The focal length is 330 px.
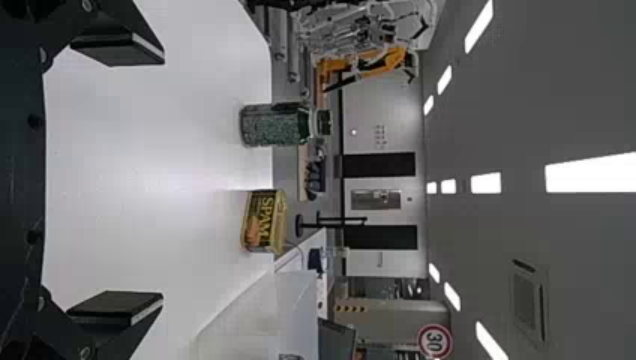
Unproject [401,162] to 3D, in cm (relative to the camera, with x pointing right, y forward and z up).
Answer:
(268.9, 1054.8, 52.2)

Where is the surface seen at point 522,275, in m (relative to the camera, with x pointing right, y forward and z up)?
(2.359, 3.716, -1.116)

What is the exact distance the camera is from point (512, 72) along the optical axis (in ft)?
13.34

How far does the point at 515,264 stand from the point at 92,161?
460.1 cm

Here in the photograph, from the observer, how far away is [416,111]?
10.51 meters

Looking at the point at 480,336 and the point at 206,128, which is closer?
the point at 206,128

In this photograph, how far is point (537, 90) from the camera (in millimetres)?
3414

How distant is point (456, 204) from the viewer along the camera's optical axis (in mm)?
6730

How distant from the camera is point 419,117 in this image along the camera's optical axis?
10481 millimetres

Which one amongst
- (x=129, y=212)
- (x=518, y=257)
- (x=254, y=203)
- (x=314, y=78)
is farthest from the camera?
(x=314, y=78)

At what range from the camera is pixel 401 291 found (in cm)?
1033.5

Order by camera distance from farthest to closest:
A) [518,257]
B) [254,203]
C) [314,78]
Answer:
[314,78], [518,257], [254,203]

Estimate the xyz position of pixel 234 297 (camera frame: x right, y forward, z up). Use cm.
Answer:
(-12.0, 46.5, -17.1)

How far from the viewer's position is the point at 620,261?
224.9 cm

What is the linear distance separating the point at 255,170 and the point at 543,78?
3.80 m

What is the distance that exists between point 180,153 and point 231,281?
203 mm

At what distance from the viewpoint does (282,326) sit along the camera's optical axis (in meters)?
0.37

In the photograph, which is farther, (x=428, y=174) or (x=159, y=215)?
(x=428, y=174)

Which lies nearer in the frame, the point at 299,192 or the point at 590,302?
the point at 590,302

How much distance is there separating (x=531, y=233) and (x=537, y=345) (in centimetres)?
118.2

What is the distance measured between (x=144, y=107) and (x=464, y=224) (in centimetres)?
670.8

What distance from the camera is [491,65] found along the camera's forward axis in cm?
475.7

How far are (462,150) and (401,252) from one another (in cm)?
507.5
